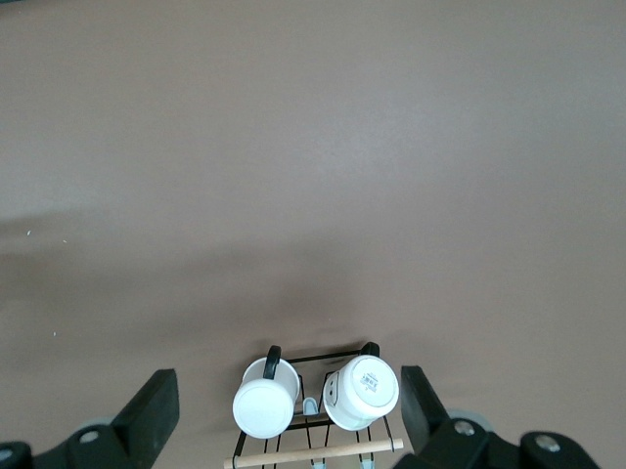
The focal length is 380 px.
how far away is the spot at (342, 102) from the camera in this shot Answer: It's 61.5 cm away.
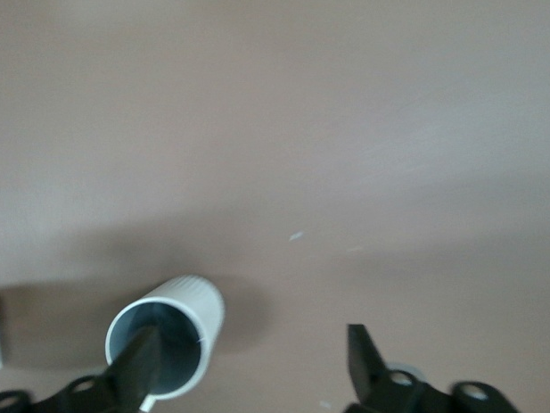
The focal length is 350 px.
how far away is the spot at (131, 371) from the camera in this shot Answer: It's 12.1 cm away.
